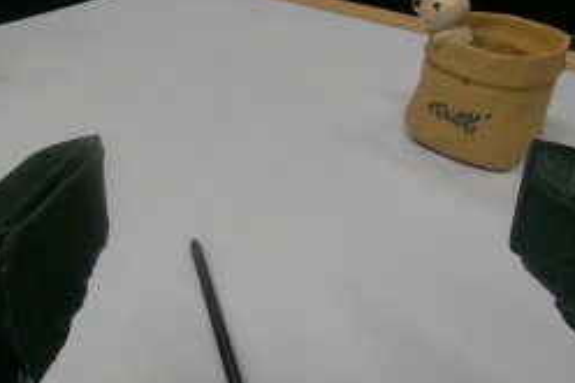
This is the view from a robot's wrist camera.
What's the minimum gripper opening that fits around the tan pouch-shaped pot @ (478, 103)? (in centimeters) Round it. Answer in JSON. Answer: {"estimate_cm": 7}
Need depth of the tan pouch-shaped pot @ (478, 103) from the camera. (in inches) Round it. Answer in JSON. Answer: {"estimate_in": 11}
